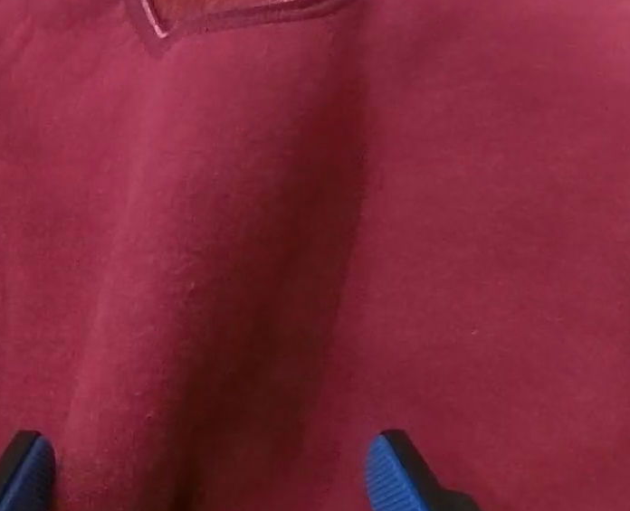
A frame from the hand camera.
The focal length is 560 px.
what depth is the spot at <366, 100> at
14.4 centimeters or so.
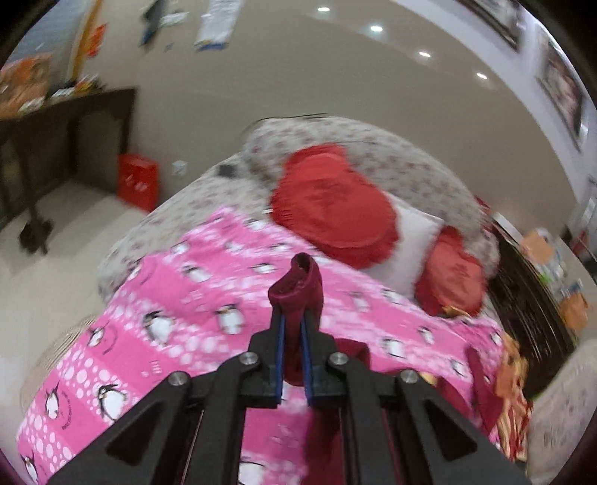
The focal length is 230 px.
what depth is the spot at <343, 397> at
6.4 centimeters or so.
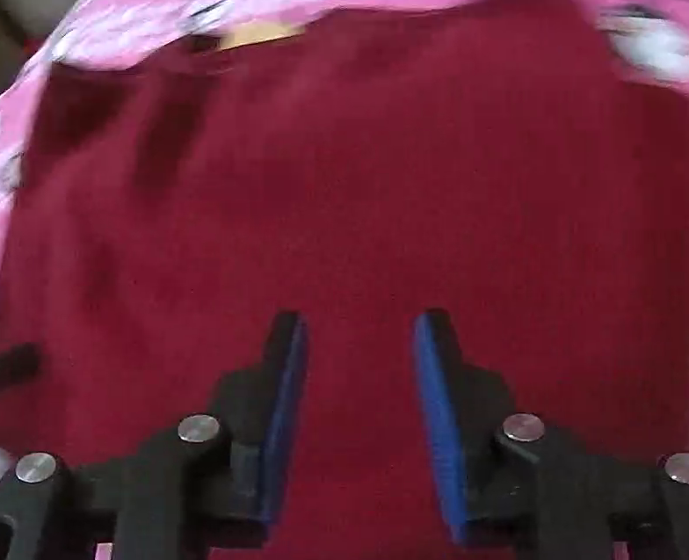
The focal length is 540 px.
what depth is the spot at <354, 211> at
20.2 centimeters or so.
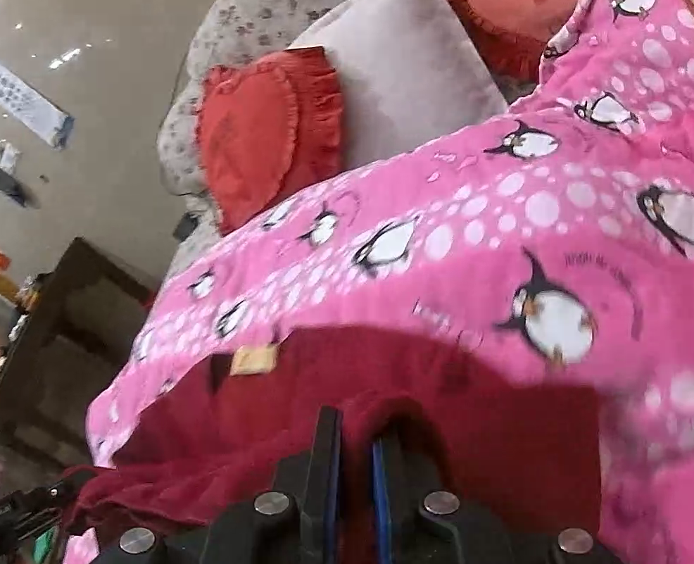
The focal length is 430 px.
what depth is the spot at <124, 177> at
146.5 centimeters or so.
